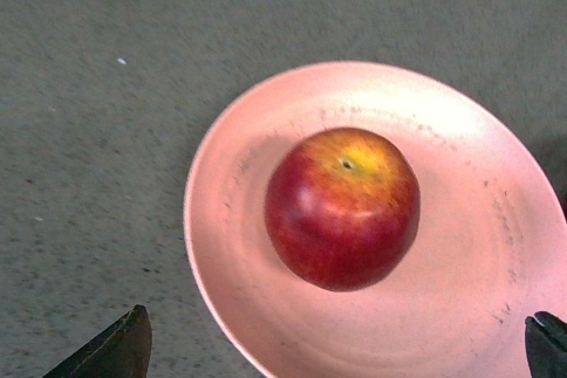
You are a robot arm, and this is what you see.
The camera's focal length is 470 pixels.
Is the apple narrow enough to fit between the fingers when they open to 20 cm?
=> yep
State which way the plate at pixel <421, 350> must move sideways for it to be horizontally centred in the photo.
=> left
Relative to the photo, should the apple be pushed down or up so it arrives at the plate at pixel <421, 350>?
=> down
